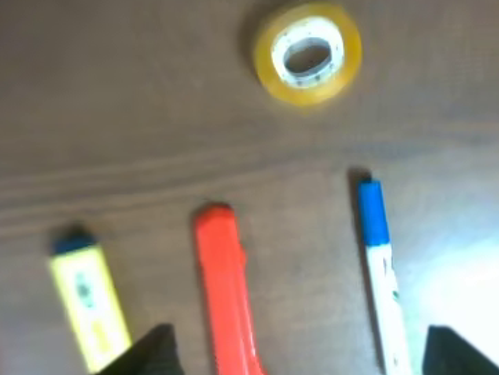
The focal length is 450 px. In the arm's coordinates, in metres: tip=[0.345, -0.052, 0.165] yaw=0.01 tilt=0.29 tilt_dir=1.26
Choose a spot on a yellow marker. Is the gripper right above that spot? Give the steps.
Yellow marker: pixel (80, 272)
Spot straight below the gripper: (278, 196)
Gap right in the image ~ -0.113 m
Gap up in the image ~ -0.040 m
Image right, in the arm's axes = (cos(yaw), sin(yaw)) = (cos(0.01), sin(0.01)) = (1.000, 0.010)
Image up, in the arm's axes = (-sin(yaw), cos(yaw)) = (-0.010, 1.000)
Move = gap right * image right + gap up * image up = -0.113 * (1.000, 0.010) + (-0.040) * (-0.010, 1.000) = (-0.113, -0.041) m
Target = tip + move = (0.345, -0.052) + (-0.113, -0.041) = (0.232, -0.093) m
Length of the move = sqrt((-0.113)**2 + (-0.041)**2) = 0.120 m
Lined up (within 0.02 m)? 0.120 >= 0.02, so no
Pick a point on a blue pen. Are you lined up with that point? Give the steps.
Blue pen: pixel (374, 225)
Spot straight below the gripper: (278, 196)
Gap right in the image ~ 0.055 m
Gap up in the image ~ -0.016 m
Image right, in the arm's axes = (cos(yaw), sin(yaw)) = (cos(0.01), sin(0.01)) = (1.000, 0.010)
Image up, in the arm's axes = (-sin(yaw), cos(yaw)) = (-0.010, 1.000)
Move = gap right * image right + gap up * image up = 0.055 * (1.000, 0.010) + (-0.016) * (-0.010, 1.000) = (0.055, -0.015) m
Target = tip + move = (0.345, -0.052) + (0.055, -0.015) = (0.400, -0.067) m
Length of the move = sqrt(0.055**2 + (-0.015)**2) = 0.057 m
Lined up (within 0.02 m)? 0.057 >= 0.02, so no
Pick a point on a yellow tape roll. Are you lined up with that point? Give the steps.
Yellow tape roll: pixel (313, 25)
Spot straight below the gripper: (278, 196)
Gap right in the image ~ 0.018 m
Gap up in the image ~ 0.095 m
Image right, in the arm's axes = (cos(yaw), sin(yaw)) = (cos(0.01), sin(0.01)) = (1.000, 0.010)
Image up, in the arm's axes = (-sin(yaw), cos(yaw)) = (-0.010, 1.000)
Move = gap right * image right + gap up * image up = 0.018 * (1.000, 0.010) + 0.095 * (-0.010, 1.000) = (0.017, 0.095) m
Target = tip + move = (0.345, -0.052) + (0.017, 0.095) = (0.362, 0.043) m
Length of the move = sqrt(0.017**2 + 0.095**2) = 0.097 m
Lined up (within 0.02 m)? 0.097 >= 0.02, so no
